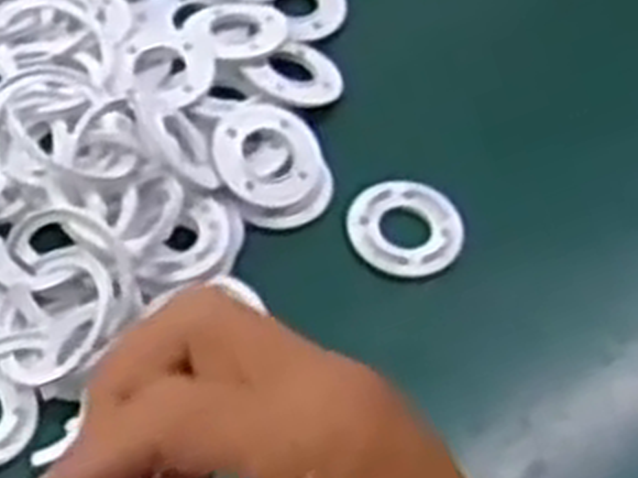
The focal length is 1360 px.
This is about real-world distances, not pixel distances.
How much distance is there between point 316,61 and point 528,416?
6.96 inches

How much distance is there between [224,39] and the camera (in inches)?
22.40

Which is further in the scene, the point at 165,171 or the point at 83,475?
the point at 165,171

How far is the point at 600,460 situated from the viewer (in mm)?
494

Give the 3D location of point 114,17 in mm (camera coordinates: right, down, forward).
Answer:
(-86, -93, 568)

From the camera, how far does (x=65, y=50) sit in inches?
21.52

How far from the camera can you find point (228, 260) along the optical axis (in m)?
0.51

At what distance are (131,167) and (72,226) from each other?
1.60 inches

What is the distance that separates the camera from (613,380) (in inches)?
19.99

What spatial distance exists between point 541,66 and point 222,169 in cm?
17.0

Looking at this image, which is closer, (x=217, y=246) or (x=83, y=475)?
(x=83, y=475)

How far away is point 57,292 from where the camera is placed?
49.2 centimetres

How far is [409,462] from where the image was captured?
32.5 centimetres

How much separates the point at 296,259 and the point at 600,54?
18.3 centimetres

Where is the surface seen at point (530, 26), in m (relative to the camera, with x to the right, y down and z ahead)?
(0.095, -0.096, 0.622)

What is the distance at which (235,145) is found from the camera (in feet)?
1.76

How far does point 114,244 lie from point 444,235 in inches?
5.45

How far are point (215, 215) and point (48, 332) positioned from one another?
0.257ft

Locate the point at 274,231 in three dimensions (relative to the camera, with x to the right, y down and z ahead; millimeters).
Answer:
(-18, -3, 533)

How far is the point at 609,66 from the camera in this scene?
613mm
